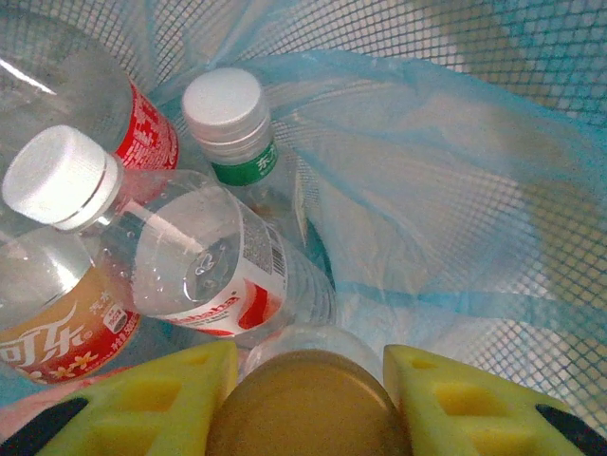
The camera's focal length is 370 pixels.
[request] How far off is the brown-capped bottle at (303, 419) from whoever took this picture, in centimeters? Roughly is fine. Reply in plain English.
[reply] The brown-capped bottle at (303, 419) appears at a camera distance of 7 centimeters.
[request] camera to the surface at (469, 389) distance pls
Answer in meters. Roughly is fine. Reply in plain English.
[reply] The surface at (469, 389) lies at roughly 0.07 meters from the camera.
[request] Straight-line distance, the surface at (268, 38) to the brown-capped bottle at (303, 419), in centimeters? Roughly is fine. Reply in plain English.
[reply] Going straight from the surface at (268, 38) to the brown-capped bottle at (303, 419) covers 14 centimeters.
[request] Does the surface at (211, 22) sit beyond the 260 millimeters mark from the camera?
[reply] No.
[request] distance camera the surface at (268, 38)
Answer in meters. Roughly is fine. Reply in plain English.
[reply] The camera is separated from the surface at (268, 38) by 0.15 meters.
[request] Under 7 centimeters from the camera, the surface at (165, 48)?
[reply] No.
